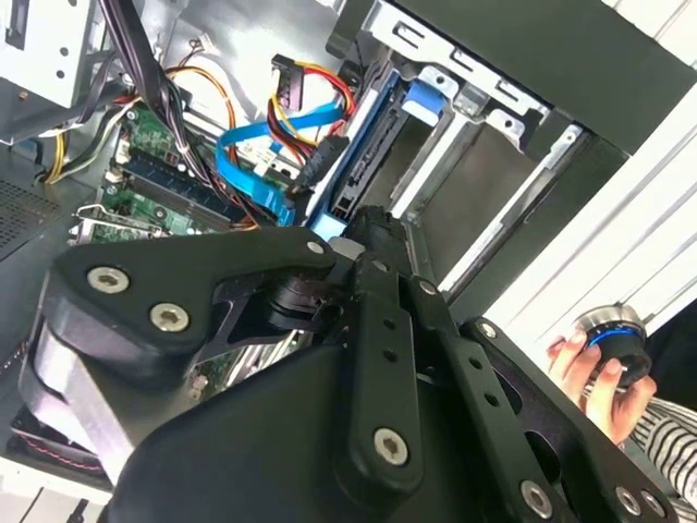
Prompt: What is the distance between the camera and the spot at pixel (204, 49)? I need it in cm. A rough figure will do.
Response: Looks like 32cm.

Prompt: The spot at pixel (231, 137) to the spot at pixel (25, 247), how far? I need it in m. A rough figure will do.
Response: Close to 0.20m.

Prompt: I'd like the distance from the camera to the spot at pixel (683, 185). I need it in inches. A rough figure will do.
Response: Roughly 14in from the viewpoint.

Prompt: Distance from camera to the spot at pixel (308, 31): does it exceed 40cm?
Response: No.

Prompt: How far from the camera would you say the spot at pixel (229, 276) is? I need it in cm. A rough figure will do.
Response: About 9cm.

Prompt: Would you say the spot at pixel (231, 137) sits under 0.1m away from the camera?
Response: No.

